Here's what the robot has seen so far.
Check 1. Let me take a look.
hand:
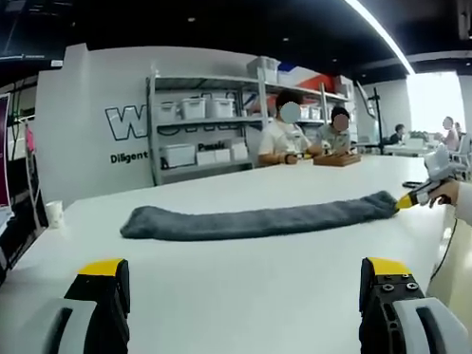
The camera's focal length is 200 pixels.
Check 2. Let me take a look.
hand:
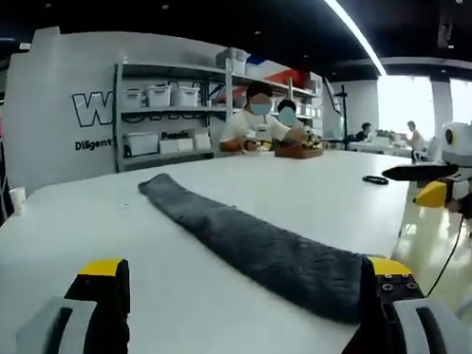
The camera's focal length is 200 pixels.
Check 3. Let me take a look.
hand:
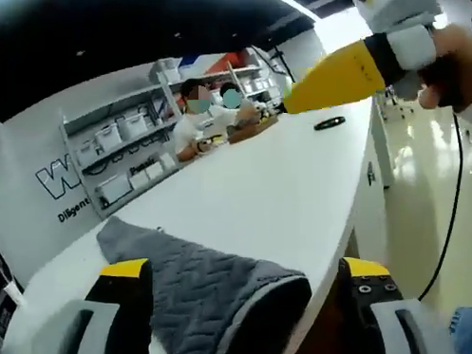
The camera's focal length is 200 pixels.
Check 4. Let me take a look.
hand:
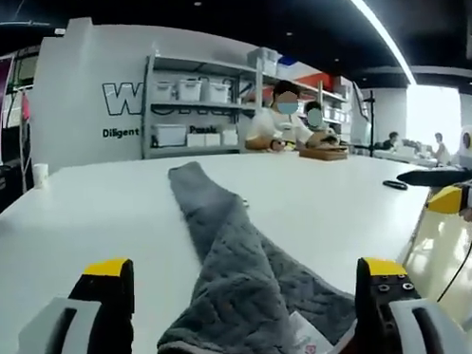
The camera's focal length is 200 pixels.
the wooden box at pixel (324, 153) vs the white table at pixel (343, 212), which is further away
The wooden box.
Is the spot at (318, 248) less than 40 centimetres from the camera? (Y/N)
Y.
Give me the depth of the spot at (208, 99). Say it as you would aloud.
Two hundred thirty-five centimetres.
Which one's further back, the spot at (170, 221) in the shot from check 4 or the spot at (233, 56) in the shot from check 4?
The spot at (233, 56) in the shot from check 4.
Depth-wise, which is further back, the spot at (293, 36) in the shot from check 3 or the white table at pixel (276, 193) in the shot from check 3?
The spot at (293, 36) in the shot from check 3.
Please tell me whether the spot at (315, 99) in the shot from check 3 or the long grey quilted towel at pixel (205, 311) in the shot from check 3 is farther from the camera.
The long grey quilted towel at pixel (205, 311) in the shot from check 3.
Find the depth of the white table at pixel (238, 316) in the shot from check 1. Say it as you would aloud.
Twenty-one centimetres.
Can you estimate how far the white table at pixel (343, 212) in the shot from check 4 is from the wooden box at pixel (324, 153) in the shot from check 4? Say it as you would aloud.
Ninety-four centimetres.
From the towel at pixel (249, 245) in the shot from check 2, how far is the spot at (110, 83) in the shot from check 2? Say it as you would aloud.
Two hundred eighty-five centimetres.
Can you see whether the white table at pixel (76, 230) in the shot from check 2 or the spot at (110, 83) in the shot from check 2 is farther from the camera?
The spot at (110, 83) in the shot from check 2.
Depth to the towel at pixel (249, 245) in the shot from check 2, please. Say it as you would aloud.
Thirty centimetres.
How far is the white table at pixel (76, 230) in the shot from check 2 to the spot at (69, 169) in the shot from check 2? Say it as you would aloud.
Two hundred forty-one centimetres.
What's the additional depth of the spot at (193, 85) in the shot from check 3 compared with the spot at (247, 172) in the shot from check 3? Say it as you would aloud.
One hundred one centimetres.
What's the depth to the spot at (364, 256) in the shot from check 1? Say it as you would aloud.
Twenty-eight centimetres.
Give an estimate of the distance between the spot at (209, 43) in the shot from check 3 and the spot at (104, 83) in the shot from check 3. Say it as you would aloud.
Two hundred thirty-one centimetres.
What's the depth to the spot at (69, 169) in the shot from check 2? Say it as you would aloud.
One hundred ninety-five centimetres.
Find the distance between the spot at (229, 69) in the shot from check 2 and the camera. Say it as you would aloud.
Two hundred fifty-seven centimetres.
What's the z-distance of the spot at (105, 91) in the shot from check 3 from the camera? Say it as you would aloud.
Two hundred forty-two centimetres.
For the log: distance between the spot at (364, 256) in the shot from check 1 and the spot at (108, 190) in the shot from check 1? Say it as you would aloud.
Two hundred eighty-three centimetres.
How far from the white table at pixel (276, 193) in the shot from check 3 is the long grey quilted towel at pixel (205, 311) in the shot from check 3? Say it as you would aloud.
Twenty-four centimetres.
